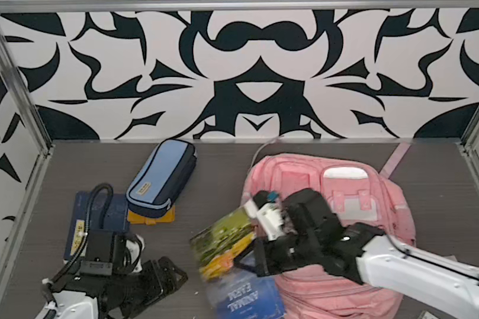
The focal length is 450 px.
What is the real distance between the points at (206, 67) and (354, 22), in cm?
36.4
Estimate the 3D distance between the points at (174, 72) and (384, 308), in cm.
73.0
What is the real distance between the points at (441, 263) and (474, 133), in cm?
83.6
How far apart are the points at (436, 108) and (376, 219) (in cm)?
43.1
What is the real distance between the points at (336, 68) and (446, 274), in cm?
71.2
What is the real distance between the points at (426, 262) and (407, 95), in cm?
73.9
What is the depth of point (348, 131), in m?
1.274
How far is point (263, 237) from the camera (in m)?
0.752
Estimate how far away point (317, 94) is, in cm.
117.6
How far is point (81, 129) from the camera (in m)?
1.247
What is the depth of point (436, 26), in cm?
103.6
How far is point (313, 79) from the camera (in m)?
1.144
